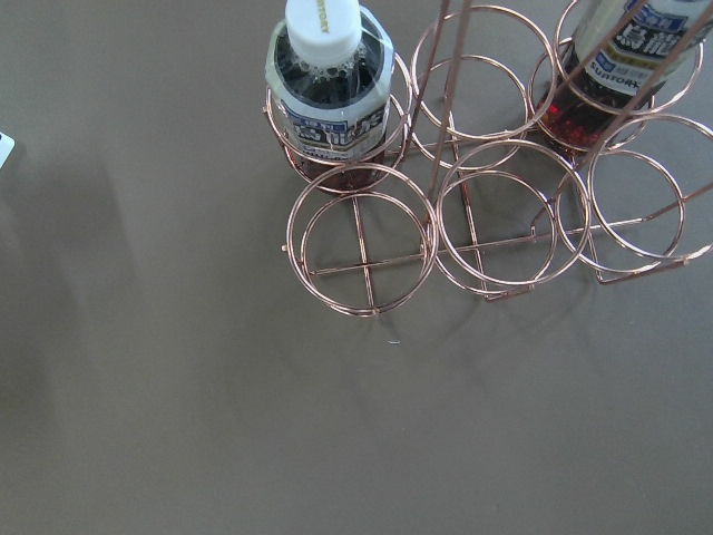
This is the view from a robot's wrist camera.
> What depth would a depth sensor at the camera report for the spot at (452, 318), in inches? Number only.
15.7
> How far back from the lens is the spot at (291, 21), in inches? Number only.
8.0
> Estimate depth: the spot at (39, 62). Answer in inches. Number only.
17.2
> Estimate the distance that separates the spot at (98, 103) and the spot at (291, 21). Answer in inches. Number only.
11.8
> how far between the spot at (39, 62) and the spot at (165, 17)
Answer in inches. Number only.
4.5
